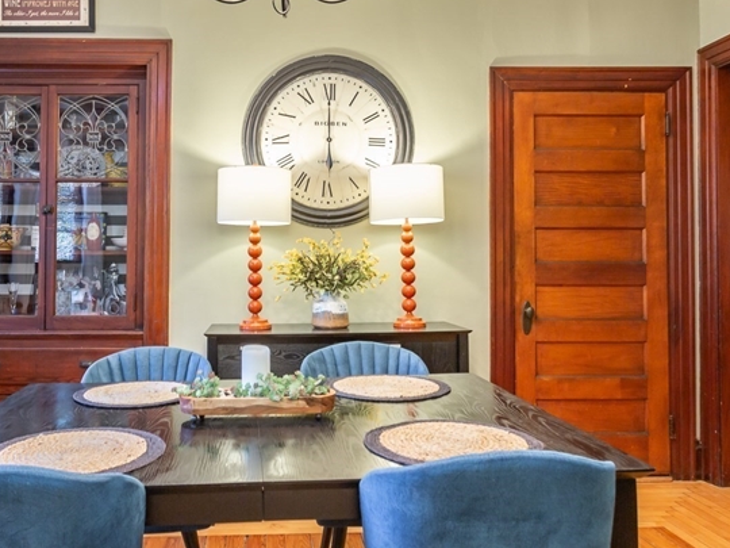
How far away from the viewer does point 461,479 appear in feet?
3.82

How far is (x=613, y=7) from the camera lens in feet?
11.9

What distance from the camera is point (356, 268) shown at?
10.2ft

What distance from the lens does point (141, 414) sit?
177cm

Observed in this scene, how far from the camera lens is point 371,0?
11.3 ft

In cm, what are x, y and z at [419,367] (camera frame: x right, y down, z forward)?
(18, 33, 245)

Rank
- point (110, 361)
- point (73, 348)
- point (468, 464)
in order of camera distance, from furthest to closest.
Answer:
point (73, 348)
point (110, 361)
point (468, 464)

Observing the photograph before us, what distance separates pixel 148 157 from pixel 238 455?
7.62 feet

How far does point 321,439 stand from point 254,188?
164 cm

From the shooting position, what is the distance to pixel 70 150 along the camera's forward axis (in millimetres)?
3362

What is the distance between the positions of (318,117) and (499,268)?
1.22m

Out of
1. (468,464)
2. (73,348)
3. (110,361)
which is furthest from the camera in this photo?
(73,348)

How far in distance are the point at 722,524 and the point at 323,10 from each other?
304 centimetres

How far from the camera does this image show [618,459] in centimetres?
150

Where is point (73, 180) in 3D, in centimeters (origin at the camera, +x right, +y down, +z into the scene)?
(-154, -49, 334)

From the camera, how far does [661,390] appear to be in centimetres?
369

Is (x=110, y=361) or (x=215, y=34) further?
(x=215, y=34)

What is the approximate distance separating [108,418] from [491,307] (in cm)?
227

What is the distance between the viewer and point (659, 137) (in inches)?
144

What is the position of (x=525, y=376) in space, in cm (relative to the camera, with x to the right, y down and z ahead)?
(81, 52, 359)

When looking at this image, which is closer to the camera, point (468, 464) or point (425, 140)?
point (468, 464)

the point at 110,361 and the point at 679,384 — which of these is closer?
the point at 110,361

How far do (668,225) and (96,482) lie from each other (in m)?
3.34
